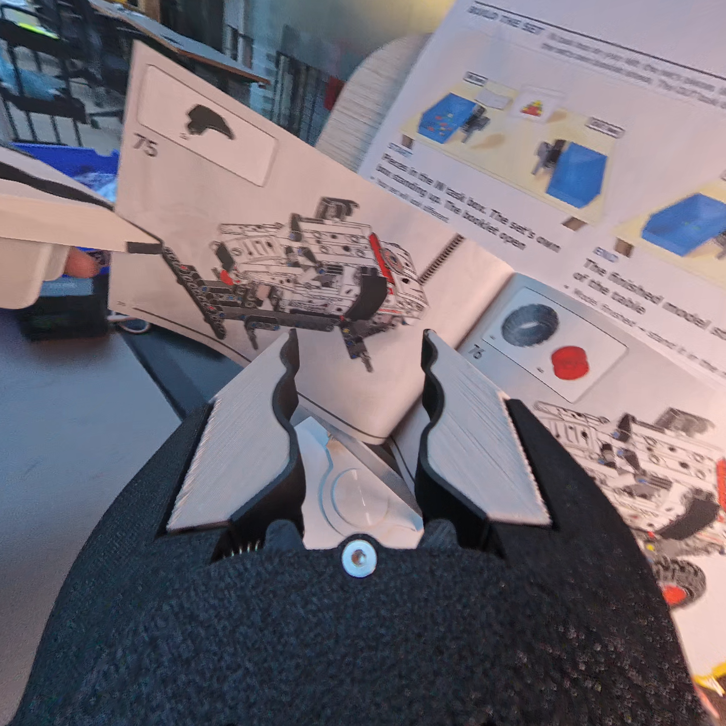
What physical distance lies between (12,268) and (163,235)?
0.205ft

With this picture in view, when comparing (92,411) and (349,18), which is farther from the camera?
(349,18)

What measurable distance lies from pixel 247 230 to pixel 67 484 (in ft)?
0.923

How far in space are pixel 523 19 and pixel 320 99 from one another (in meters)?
5.472

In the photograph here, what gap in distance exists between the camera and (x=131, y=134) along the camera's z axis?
0.482 feet

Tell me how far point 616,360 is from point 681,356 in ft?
0.085

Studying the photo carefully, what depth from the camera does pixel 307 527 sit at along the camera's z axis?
0.297 metres

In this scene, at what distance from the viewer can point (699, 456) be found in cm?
13.3

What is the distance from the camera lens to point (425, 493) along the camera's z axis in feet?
0.243

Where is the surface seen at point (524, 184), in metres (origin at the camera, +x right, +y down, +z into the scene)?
(0.084, -0.093, 0.159)

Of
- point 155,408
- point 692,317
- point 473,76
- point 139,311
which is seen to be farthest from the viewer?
point 155,408

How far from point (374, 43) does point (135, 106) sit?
486.4 cm

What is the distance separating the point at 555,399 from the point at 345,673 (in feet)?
0.503

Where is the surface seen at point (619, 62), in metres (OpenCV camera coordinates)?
(0.123, -0.144, 0.146)

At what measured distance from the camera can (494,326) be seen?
16.4cm

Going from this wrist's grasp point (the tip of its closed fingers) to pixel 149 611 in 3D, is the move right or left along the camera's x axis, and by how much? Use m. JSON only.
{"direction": "left", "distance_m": 0.032}

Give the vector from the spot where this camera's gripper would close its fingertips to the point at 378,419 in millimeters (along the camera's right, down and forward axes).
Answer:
(10, 50, 36)

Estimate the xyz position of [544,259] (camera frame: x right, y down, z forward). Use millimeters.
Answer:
(93, -53, 156)

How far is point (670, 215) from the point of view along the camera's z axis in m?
0.137

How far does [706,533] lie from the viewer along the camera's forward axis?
0.133 m

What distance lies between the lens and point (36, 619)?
0.207 metres

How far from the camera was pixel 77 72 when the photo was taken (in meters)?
2.298

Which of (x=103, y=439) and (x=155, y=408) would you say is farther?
(x=155, y=408)

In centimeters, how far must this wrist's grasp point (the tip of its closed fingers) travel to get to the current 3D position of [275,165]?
9.7

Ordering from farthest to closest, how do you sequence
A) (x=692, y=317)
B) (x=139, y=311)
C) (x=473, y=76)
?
(x=139, y=311) → (x=473, y=76) → (x=692, y=317)

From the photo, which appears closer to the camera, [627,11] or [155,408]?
[627,11]

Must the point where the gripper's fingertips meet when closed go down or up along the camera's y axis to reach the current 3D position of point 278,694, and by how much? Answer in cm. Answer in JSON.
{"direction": "down", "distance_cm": 5.6}
